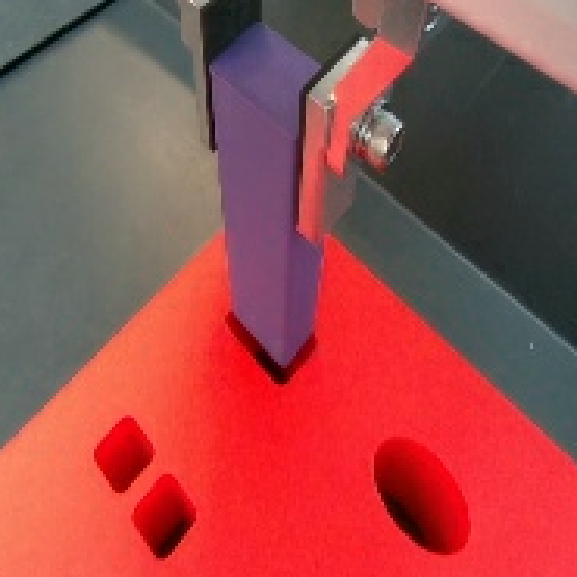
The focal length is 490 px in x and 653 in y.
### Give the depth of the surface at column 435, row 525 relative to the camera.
20.6 cm

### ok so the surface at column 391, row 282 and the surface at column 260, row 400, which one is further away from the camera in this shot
the surface at column 391, row 282

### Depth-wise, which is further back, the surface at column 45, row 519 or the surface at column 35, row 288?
the surface at column 35, row 288

